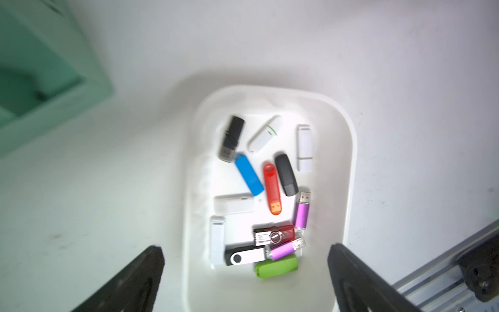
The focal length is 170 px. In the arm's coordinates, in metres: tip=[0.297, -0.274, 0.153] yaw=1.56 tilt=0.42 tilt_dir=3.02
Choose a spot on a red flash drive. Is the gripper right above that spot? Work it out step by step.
Red flash drive: at (269, 169)
Going straight down, the gripper lands at: (243, 188)
Gap right in the picture: about 0.035 m
Gap up in the picture: about 0.024 m
Picture right, in the arm's axes = (cos(yaw), sin(yaw)) = (cos(1.56), sin(1.56)) = (0.011, 1.000)
Picture up, in the arm's axes = (-sin(yaw), cos(yaw)) = (-1.000, 0.011)
Move = gap right * picture right + gap up * picture up = 0.035 * (0.011, 1.000) + 0.024 * (-1.000, 0.011) = (-0.024, 0.035) m
Target = tip + move = (0.297, -0.274) + (-0.024, 0.035) = (0.273, -0.239) m
Distance to move = sqrt((-0.024)^2 + 0.035^2) = 0.042 m
Lined up (within 0.02 m)? 0.042 >= 0.02, so no
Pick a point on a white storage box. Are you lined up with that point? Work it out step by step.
White storage box: at (217, 287)
Going straight down, the gripper lands at: (243, 188)
Gap right in the picture: about -0.039 m
Gap up in the picture: about -0.133 m
Picture right, in the arm's axes = (cos(yaw), sin(yaw)) = (cos(1.56), sin(1.56)) = (0.011, 1.000)
Picture up, in the arm's axes = (-sin(yaw), cos(yaw)) = (-1.000, 0.011)
Move = gap right * picture right + gap up * picture up = -0.039 * (0.011, 1.000) + (-0.133) * (-1.000, 0.011) = (0.133, -0.040) m
Target = tip + move = (0.297, -0.274) + (0.133, -0.040) = (0.430, -0.314) m
Distance to move = sqrt(0.133^2 + (-0.040)^2) = 0.139 m
Lined up (within 0.02 m)? 0.139 >= 0.02, so no
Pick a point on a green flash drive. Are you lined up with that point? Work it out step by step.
Green flash drive: at (267, 269)
Going straight down, the gripper lands at: (243, 188)
Gap right in the picture: about 0.032 m
Gap up in the picture: about -0.104 m
Picture right, in the arm's axes = (cos(yaw), sin(yaw)) = (cos(1.56), sin(1.56)) = (0.011, 1.000)
Picture up, in the arm's axes = (-sin(yaw), cos(yaw)) = (-1.000, 0.011)
Move = gap right * picture right + gap up * picture up = 0.032 * (0.011, 1.000) + (-0.104) * (-1.000, 0.011) = (0.104, 0.031) m
Target = tip + move = (0.297, -0.274) + (0.104, 0.031) = (0.401, -0.243) m
Distance to move = sqrt(0.104^2 + 0.031^2) = 0.109 m
Lined up (within 0.02 m)? 0.109 >= 0.02, so no
